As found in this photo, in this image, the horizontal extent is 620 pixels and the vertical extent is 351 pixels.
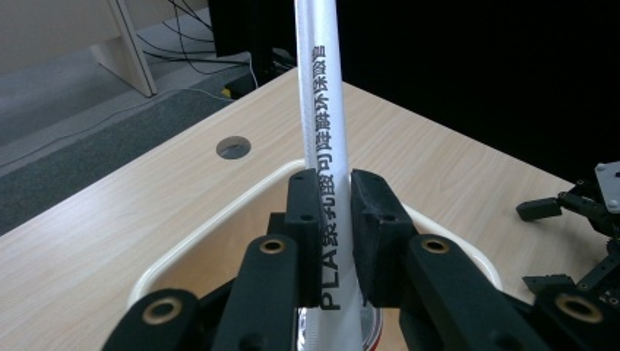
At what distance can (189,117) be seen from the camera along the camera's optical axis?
1.55m

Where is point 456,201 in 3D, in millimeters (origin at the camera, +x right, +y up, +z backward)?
(188, -32, -405)

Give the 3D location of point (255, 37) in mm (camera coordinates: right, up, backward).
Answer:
(-259, 653, -1491)

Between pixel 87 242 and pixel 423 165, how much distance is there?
1.393ft

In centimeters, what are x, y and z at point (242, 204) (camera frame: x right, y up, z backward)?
(-4.5, -1.8, -20.8)

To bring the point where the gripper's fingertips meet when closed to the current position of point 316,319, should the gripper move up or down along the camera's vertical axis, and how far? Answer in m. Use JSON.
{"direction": "down", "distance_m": 0.035}

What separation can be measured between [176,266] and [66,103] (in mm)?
1875

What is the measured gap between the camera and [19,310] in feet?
0.97

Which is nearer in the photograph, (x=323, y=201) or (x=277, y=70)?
(x=323, y=201)

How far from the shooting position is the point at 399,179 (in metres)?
0.43

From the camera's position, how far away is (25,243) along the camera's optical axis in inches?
13.44

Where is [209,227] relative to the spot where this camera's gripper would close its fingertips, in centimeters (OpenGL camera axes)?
(-7.0, -2.4, -7.9)

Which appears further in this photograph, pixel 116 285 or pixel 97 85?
pixel 97 85

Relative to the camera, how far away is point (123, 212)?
376mm

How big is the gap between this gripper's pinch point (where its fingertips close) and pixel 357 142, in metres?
0.37

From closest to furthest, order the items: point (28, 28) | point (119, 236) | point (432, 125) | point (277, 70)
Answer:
point (119, 236) → point (432, 125) → point (28, 28) → point (277, 70)

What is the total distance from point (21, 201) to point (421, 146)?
1442 millimetres

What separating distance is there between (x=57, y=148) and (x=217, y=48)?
85.6cm

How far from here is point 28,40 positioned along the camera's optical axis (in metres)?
1.18

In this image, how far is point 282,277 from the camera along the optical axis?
6.2 centimetres

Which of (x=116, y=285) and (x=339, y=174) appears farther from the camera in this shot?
(x=116, y=285)

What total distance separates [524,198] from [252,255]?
1.470ft

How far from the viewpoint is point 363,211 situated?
88 millimetres

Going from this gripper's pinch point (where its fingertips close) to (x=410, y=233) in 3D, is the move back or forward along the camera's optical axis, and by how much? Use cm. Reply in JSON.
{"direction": "back", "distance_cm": 3.5}

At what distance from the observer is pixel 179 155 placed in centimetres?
44.6

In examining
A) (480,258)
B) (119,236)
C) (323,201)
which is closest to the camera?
(323,201)

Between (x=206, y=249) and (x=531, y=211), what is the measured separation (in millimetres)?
364
